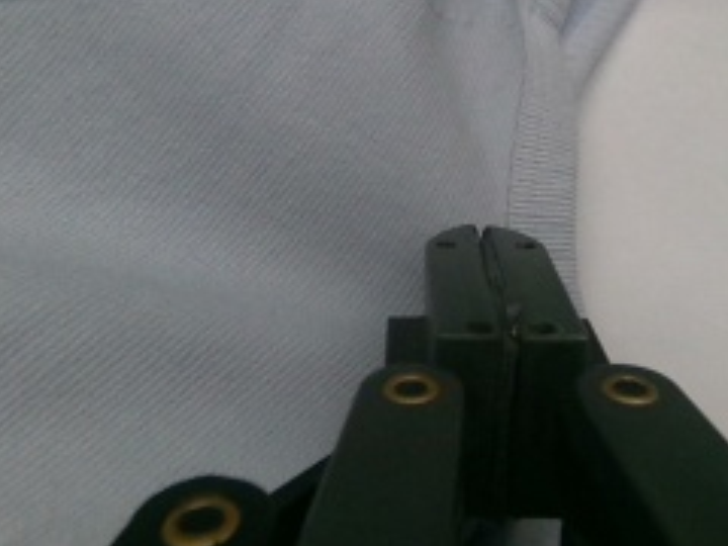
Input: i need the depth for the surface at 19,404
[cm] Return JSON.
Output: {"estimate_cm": 8.7}
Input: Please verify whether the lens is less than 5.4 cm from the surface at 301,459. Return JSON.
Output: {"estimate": false}
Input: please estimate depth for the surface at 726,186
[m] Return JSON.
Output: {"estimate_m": 0.139}
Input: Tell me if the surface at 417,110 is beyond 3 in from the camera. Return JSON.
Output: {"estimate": true}
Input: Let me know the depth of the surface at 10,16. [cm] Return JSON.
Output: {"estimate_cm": 9.7}
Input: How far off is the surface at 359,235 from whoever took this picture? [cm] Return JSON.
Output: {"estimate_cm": 10.3}
